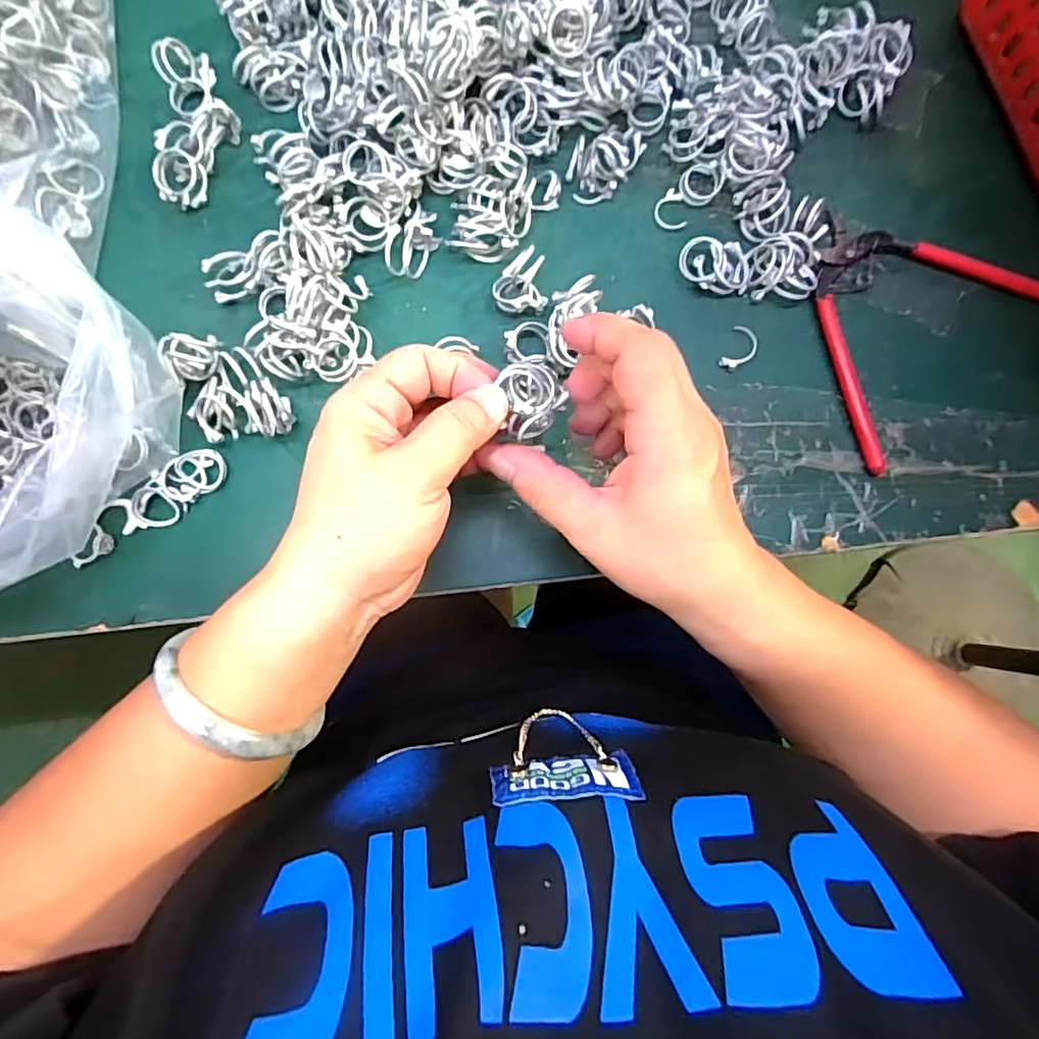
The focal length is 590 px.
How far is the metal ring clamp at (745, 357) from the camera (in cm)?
32.3
